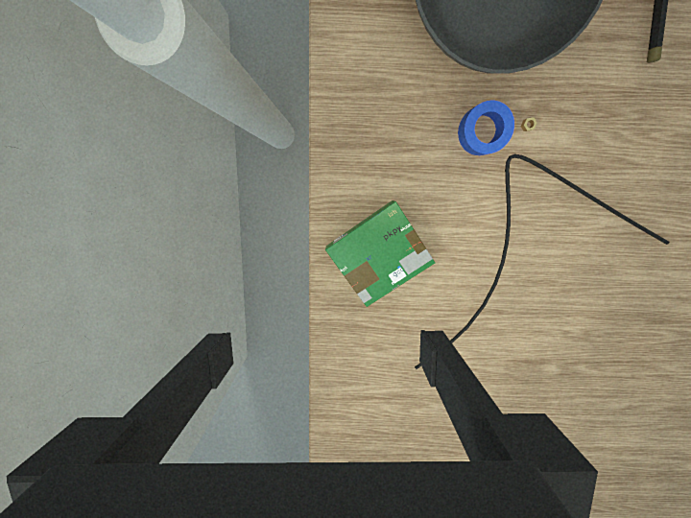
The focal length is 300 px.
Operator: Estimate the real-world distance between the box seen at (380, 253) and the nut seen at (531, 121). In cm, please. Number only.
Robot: 22.5
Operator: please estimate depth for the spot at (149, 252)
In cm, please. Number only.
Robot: 54.4
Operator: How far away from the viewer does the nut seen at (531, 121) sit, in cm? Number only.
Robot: 33.3
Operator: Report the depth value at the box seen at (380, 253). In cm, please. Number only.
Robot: 34.4
